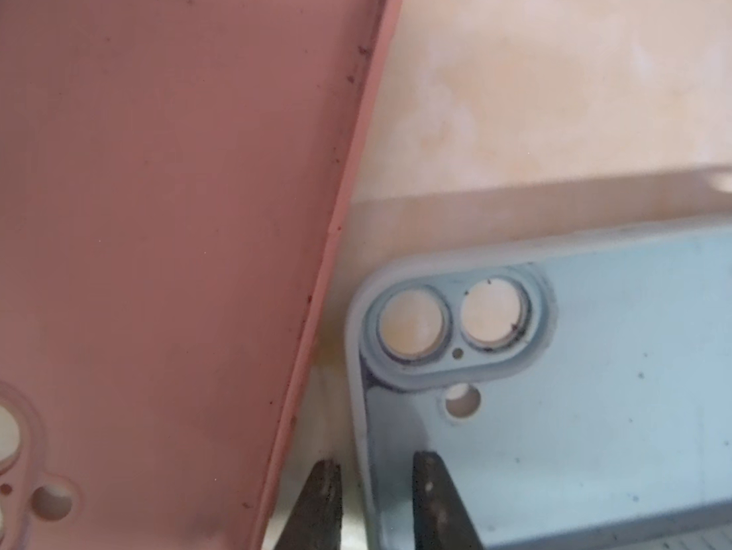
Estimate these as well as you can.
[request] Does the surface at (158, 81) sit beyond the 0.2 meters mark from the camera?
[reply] No.
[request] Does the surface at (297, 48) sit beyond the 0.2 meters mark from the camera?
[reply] No.
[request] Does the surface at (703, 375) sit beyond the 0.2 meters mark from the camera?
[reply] No.
